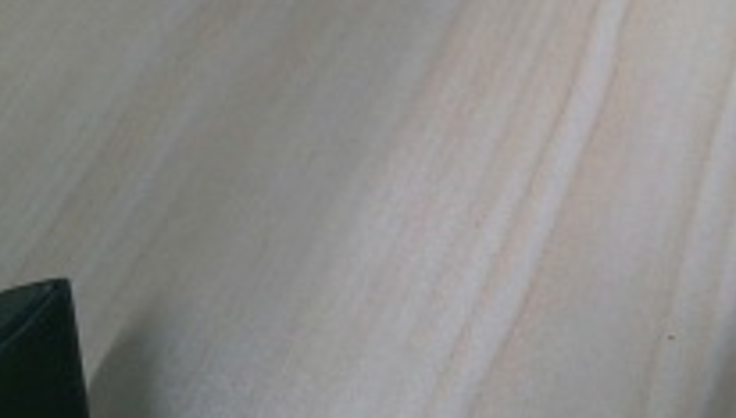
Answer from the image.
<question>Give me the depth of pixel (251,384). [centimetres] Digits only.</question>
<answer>10.1</answer>
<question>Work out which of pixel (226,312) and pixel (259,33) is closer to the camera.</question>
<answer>pixel (226,312)</answer>
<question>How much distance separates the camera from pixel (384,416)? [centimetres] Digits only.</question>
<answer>9.9</answer>
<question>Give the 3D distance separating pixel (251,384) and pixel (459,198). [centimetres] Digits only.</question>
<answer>4.0</answer>
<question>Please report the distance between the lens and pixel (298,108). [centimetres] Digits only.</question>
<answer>12.4</answer>
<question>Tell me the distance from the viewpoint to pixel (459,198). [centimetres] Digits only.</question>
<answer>11.6</answer>
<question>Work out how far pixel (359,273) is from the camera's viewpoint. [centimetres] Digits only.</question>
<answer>10.9</answer>
